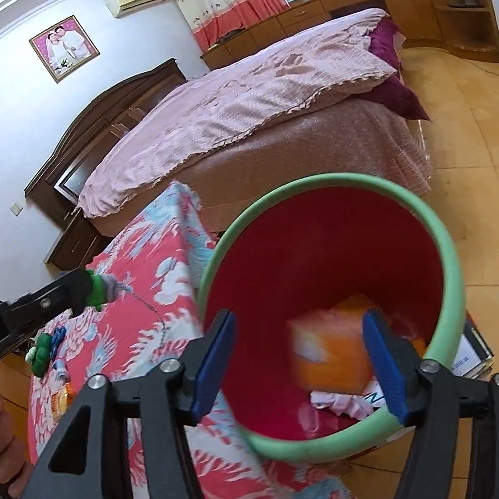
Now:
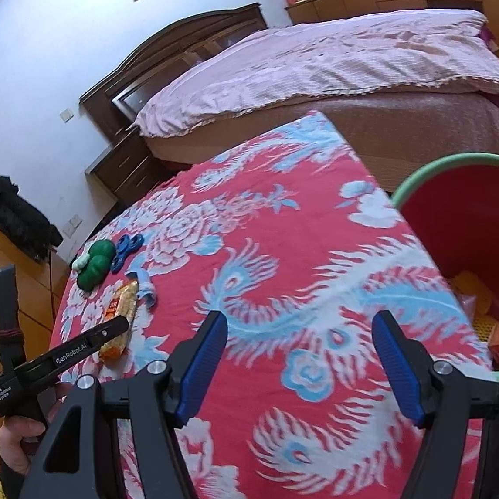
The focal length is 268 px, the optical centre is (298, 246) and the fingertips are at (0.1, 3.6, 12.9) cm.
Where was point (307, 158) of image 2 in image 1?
[148, 240]
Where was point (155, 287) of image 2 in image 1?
[67, 370]
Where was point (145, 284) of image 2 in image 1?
[60, 369]
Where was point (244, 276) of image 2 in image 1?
[103, 356]
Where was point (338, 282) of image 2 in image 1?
[139, 357]
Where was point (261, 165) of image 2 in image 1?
[124, 253]
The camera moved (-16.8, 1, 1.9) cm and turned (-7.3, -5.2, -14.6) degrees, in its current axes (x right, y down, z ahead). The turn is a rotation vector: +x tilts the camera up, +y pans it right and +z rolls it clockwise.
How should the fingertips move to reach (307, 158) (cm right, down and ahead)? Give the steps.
In image 1: (148, 240)
Lens distortion: too large to triangulate
Depth by eye ~ 31.1 cm
Right of the camera ~ 1.0 cm
Down from the camera ~ -10.6 cm
Offset = (right, down, depth) - fingertips = (1.0, -10.6, 31.1) - (0.1, 3.6, 12.9) = (0.9, -14.2, 18.2) cm
If I closed now, would that point be between the fingertips? no
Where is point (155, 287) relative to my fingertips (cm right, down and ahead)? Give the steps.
In image 1: (67, 370)
Lens distortion: too large to triangulate
Depth by eye ~ 26.5 cm
Right of the camera ~ -15.9 cm
Down from the camera ~ 4.6 cm
Offset = (right, down, depth) - fingertips = (-15.9, 4.6, 26.5) - (0.1, 3.6, 12.9) = (-16.0, 1.0, 13.6) cm
If I closed now, would that point be between the fingertips? no
